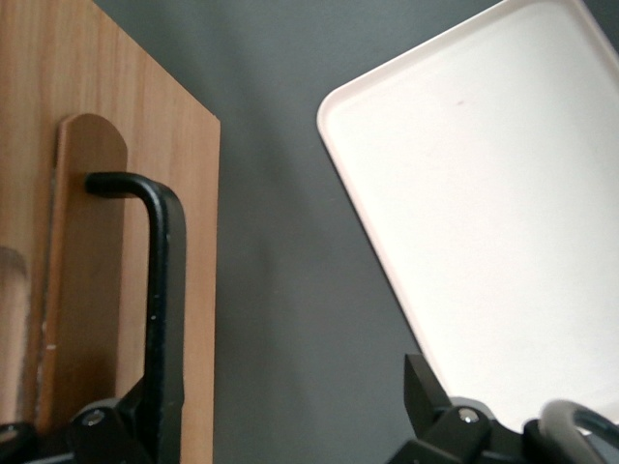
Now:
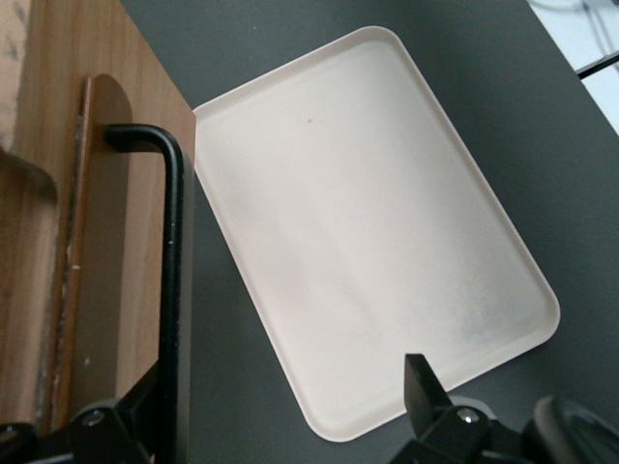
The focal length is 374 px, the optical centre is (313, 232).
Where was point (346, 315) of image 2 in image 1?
[506, 323]
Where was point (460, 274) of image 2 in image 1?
out of view
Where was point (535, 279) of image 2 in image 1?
out of view
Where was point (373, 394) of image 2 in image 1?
[537, 411]
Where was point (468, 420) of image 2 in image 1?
on the gripper
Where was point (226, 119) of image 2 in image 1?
[365, 103]
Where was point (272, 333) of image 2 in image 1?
[420, 338]
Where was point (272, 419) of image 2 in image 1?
hidden
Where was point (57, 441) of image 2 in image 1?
on the gripper
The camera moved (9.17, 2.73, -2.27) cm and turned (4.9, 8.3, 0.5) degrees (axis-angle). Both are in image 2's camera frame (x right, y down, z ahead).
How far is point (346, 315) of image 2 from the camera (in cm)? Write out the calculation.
Match in image 1: (506, 323)
Lens distortion: small
With the camera's turn undone = (506, 323) rotated by (-4.9, -8.3, -0.5) degrees = (446, 350)
Parallax in x = 446 − 346 = 100 px
Pixels from centre = 446 − 313 = 133 px
Depth = (focal length × move right − pixels from centre × move ahead) / parallax = (374 × 9.17 − 133 × (-2.27)) / 100 = (3429.58 − (-301.91)) / 100 = 3731.49 / 100 = 37.3 cm
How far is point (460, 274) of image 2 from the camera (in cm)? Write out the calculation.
Match in image 1: out of view, so can't triangulate
Estimated depth ≈ 36.8 cm
